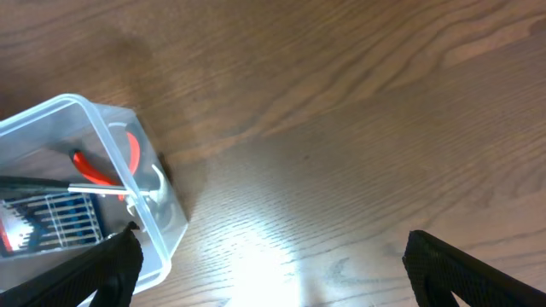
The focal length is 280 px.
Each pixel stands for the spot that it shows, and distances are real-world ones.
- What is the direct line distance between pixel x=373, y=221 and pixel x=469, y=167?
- 13.1 cm.
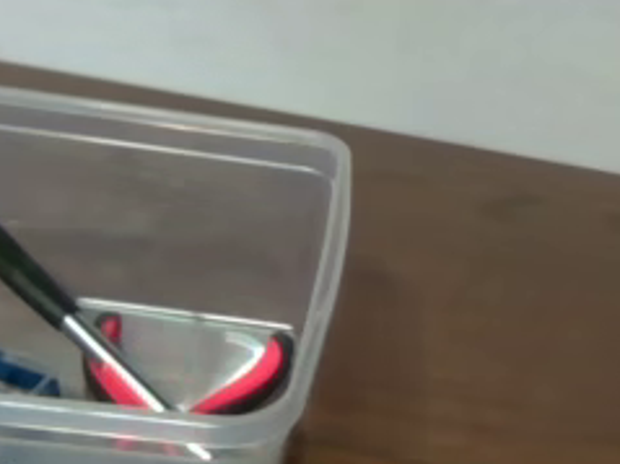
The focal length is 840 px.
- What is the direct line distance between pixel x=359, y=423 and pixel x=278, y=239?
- 8.8 cm.
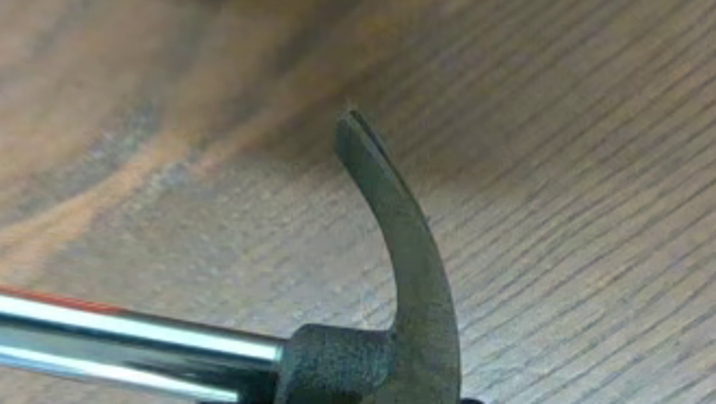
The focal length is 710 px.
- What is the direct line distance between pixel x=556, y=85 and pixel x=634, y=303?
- 5.7 cm.
